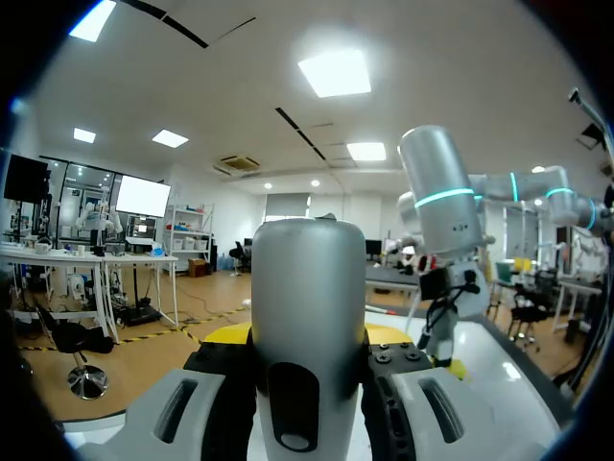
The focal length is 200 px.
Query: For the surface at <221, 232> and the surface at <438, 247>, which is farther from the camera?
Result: the surface at <221, 232>
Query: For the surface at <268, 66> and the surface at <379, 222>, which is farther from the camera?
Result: the surface at <379, 222>
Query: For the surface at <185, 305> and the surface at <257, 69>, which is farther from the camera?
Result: the surface at <185, 305>
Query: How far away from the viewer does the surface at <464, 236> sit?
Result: 0.7 feet
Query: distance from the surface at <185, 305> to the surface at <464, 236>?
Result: 9.6 feet
